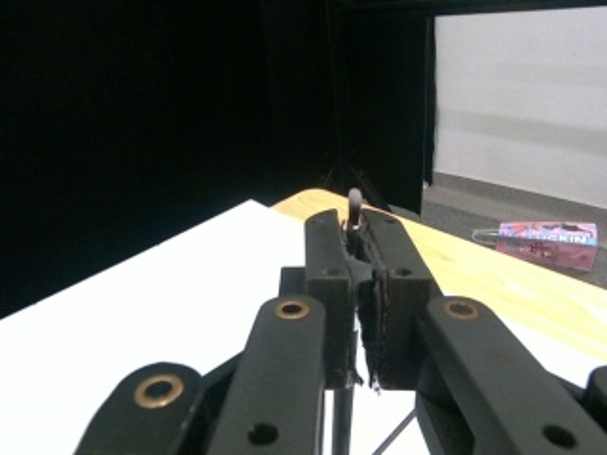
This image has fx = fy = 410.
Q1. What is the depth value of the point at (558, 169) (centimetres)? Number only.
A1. 154.9

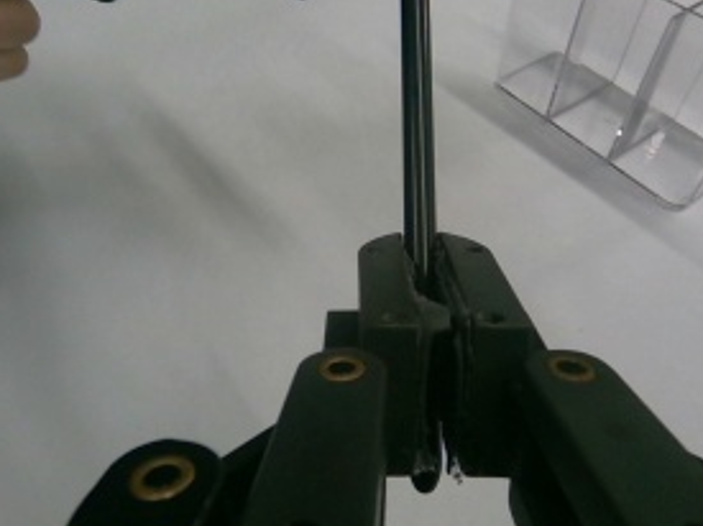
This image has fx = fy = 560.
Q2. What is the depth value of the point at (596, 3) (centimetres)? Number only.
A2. 24.1

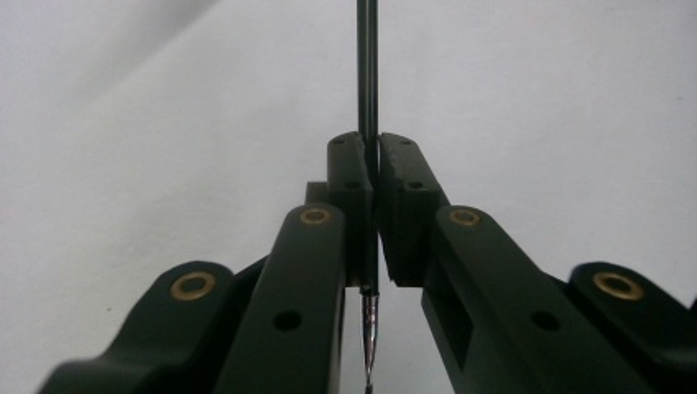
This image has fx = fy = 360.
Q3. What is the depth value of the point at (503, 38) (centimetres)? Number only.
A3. 19.5

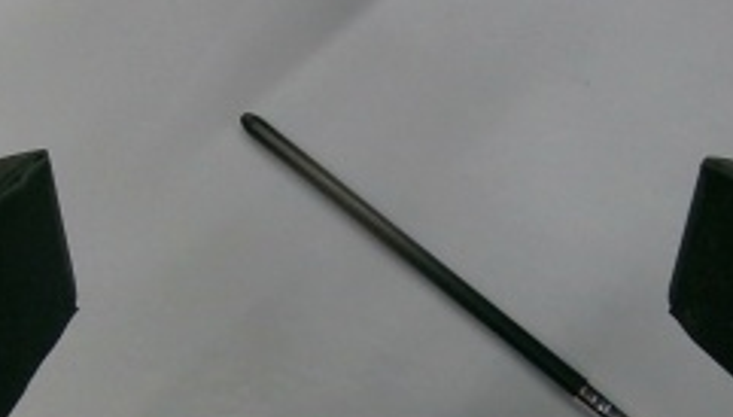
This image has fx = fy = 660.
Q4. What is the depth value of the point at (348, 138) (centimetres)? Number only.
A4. 18.5

